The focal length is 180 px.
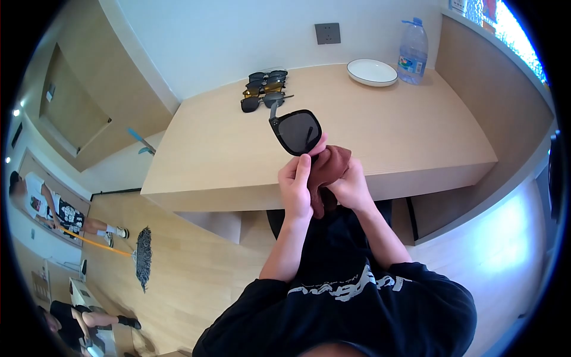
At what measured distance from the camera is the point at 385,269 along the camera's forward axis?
29.7cm

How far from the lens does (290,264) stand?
0.337 metres

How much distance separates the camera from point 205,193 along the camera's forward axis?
1460mm

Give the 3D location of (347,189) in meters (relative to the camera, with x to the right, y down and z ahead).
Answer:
(0.098, 0.019, 0.271)

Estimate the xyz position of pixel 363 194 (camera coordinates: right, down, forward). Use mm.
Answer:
(128, 27, 275)

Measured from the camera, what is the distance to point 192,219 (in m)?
0.810

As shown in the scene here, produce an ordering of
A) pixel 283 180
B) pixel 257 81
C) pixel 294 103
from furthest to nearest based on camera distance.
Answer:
pixel 257 81
pixel 294 103
pixel 283 180

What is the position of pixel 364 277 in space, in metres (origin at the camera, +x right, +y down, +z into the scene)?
(0.135, 0.168, 0.253)

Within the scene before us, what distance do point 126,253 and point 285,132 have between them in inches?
72.76

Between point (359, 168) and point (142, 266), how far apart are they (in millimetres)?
1734

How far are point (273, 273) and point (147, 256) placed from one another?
1.478 metres

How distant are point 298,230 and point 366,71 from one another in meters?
0.516

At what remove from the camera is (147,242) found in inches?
46.96

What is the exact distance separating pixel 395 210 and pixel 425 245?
364 millimetres

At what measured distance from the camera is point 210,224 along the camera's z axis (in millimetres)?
863

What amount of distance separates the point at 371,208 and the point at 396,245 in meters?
0.117

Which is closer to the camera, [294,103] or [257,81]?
[294,103]

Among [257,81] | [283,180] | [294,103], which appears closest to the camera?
[283,180]

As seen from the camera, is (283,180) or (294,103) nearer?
(283,180)

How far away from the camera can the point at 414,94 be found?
447 mm

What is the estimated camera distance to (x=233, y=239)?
3.509 feet

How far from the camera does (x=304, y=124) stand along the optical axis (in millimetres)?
316
